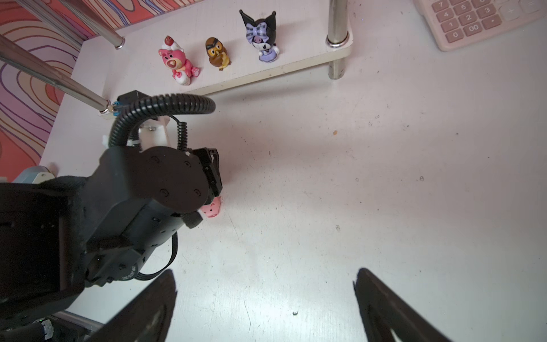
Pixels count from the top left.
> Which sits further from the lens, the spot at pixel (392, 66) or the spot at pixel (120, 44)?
spot at pixel (120, 44)
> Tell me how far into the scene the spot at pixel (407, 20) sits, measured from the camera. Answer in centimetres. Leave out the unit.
32.3
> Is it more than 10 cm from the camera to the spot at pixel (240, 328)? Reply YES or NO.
YES
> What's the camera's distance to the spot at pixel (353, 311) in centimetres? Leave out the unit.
24.4
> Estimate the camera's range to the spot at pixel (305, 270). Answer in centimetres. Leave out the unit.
27.3
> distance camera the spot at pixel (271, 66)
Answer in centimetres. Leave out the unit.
30.0
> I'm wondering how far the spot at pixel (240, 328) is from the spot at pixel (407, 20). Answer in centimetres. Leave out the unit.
53.0
